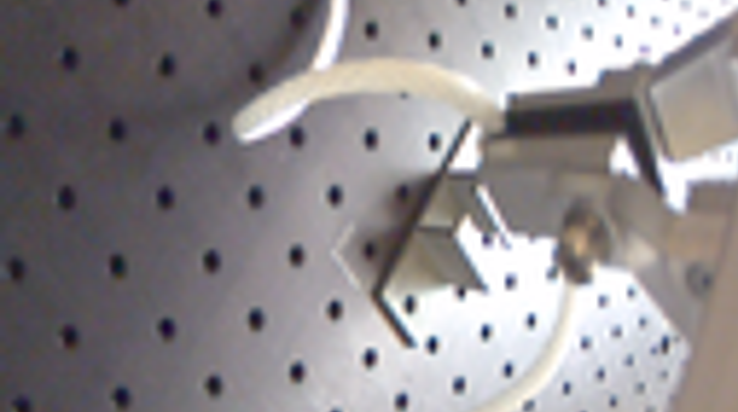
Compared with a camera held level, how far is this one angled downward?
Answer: 55 degrees
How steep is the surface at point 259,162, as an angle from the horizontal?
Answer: 0 degrees
